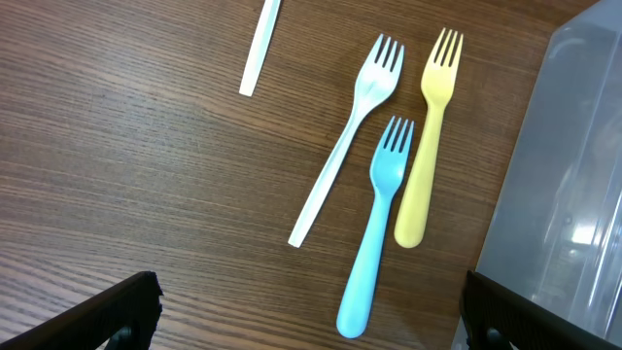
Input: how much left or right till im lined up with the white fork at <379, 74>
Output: right 4.8 cm
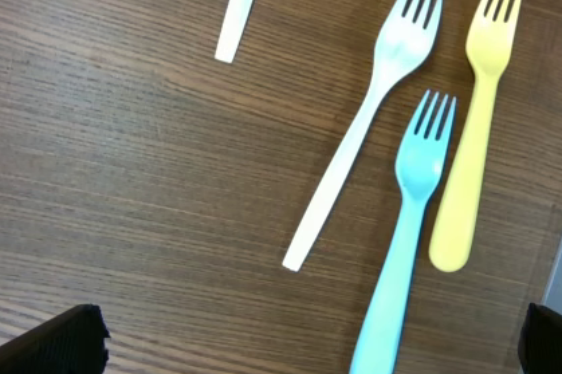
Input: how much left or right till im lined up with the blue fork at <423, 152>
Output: right 5.7 cm
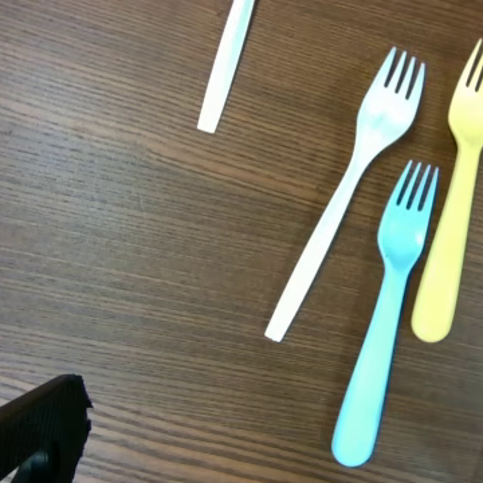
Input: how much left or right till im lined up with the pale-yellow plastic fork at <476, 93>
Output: right 9.7 cm
